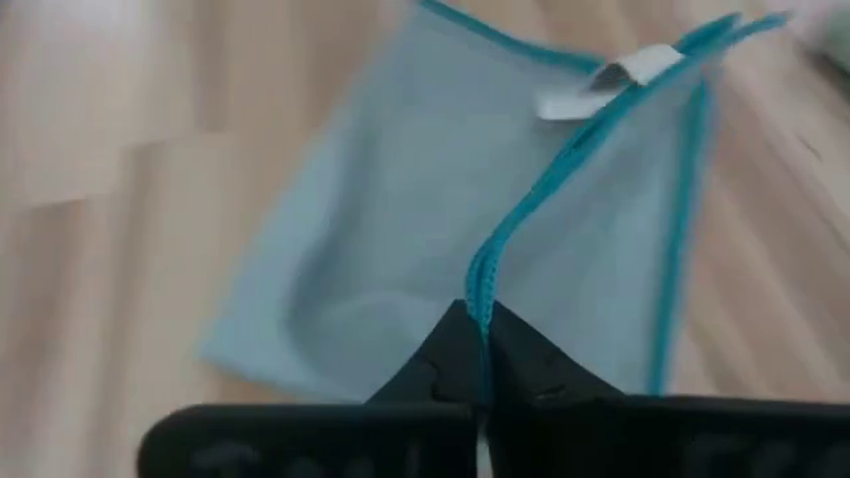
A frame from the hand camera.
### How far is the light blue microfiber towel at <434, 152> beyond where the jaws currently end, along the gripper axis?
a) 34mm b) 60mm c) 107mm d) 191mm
c

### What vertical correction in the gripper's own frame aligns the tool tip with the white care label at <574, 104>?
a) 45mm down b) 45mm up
b

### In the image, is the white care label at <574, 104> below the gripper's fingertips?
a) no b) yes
a

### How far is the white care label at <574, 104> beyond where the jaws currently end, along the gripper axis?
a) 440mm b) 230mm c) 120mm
c

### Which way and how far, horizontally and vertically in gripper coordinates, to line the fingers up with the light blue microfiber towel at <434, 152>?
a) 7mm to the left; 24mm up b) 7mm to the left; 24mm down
a

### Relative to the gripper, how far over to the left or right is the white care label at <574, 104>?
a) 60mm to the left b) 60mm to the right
b

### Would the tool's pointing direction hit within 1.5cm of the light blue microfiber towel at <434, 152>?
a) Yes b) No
b

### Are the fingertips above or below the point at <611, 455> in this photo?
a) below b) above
b

